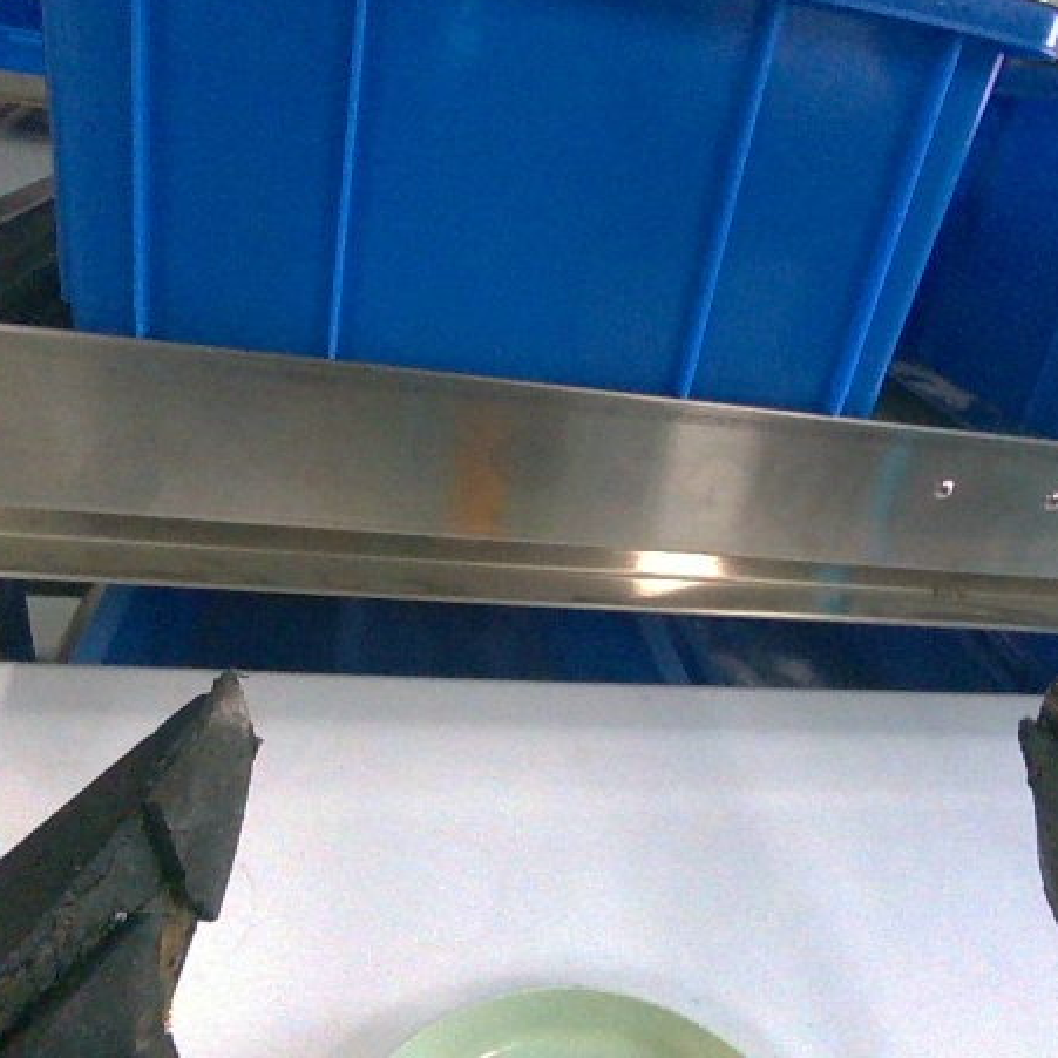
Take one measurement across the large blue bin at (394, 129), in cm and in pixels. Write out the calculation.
Real size ~ 31.2 cm
Opposite edges: (52, 93), (950, 190)
Size in the image = sqrt((950 - 52)**2 + (190 - 93)**2) = 903 px
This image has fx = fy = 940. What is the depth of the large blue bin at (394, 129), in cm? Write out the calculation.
Depth = focal length * real size / size in the image = 940 * 31.2 / 903 = 32.5 cm
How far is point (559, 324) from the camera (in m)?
0.347
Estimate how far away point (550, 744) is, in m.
0.450
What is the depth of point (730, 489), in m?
0.387
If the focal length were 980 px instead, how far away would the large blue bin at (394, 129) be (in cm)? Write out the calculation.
Depth = focal length * real size / size in the image = 980 * 31.2 / 903 = 33.9 cm
